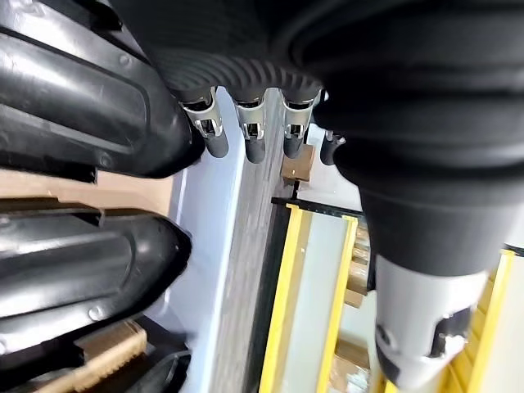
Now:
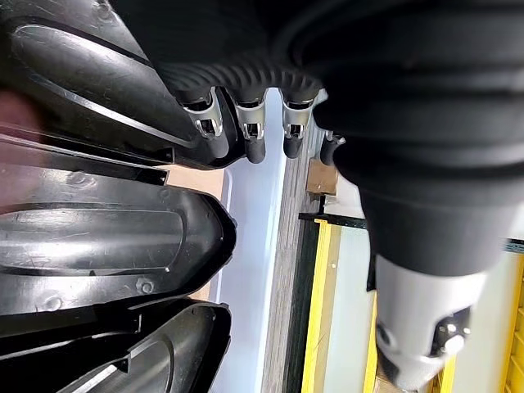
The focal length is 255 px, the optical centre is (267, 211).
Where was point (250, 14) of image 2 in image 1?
on the gripper
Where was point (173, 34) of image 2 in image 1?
on the gripper
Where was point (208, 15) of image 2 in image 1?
on the gripper
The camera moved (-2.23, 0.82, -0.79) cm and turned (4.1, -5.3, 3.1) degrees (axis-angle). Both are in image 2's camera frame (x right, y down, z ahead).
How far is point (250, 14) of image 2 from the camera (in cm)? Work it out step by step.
In image 1: it moves with the camera, so can't triangulate
Estimated depth ~ 6.0 cm
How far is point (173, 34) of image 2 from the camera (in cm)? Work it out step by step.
In image 1: it moves with the camera, so can't triangulate
Estimated depth ~ 7.1 cm
